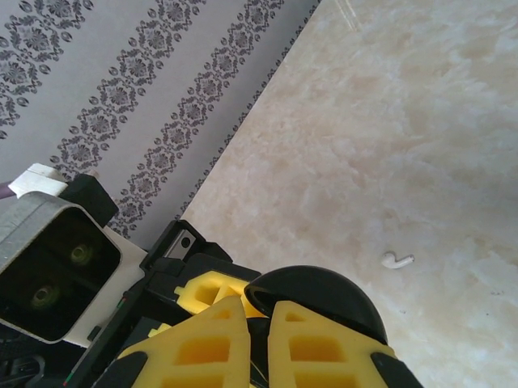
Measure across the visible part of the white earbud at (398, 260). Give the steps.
Physical size ~ 2.8 cm
Opposite edges: (382, 258), (409, 263)
Apparent size = sqrt((409 - 382)**2 + (263 - 258)**2) = 27 px
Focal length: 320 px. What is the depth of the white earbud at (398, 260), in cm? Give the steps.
Distance = focal length * physical size / apparent size = 320 * 2.8 / 27 = 33.2 cm
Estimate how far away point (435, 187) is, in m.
0.36
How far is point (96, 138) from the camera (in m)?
0.56
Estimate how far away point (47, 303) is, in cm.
10.9
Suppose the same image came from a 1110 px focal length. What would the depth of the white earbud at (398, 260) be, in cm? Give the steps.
Distance = focal length * physical size / apparent size = 1110 * 2.8 / 27 = 115.1 cm
